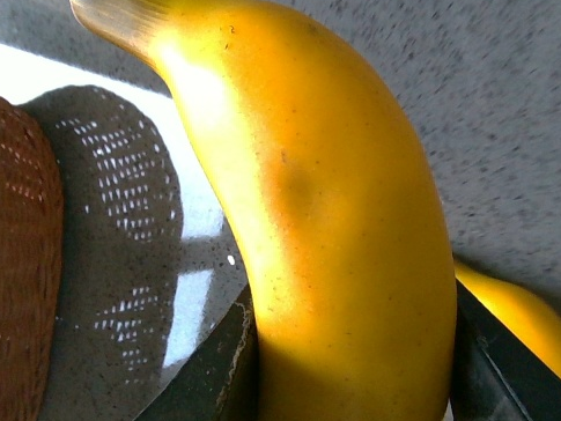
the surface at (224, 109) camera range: 7.4 centimeters
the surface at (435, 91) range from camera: 19.8 centimeters
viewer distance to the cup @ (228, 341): Cup not found
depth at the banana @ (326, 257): 7.0 centimeters
